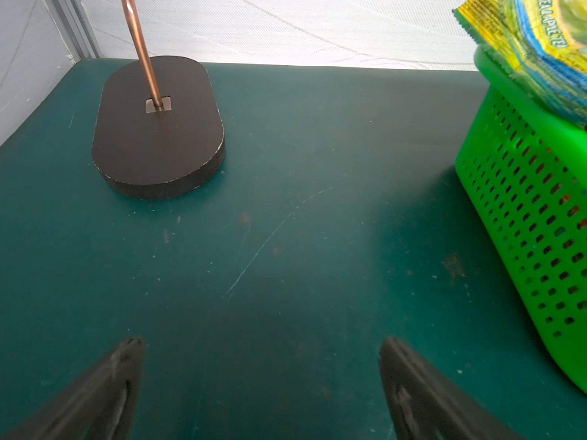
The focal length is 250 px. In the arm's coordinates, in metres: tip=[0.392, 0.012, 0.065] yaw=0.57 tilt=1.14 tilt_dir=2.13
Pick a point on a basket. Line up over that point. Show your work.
Basket: at (538, 175)
Where the gripper would land: (260, 375)
Error right in the picture ~ 0.166 m
Error up in the picture ~ 0.088 m
Picture right, in the arm's axes = (cos(yaw), sin(yaw)) = (cos(0.57), sin(0.57)) = (0.842, 0.540)
Picture up, in the arm's axes = (-sin(yaw), cos(yaw)) = (-0.540, 0.842)
Move = error right * picture right + error up * picture up = 0.166 * (0.842, 0.540) + 0.088 * (-0.540, 0.842) = (0.092, 0.164) m
Target = tip + move = (0.392, 0.012) + (0.092, 0.164) = (0.484, 0.176) m
Distance to move = sqrt(0.092**2 + 0.164**2) = 0.188 m
Lined up to begin with (within 0.02 m)? 0.188 >= 0.02, so no
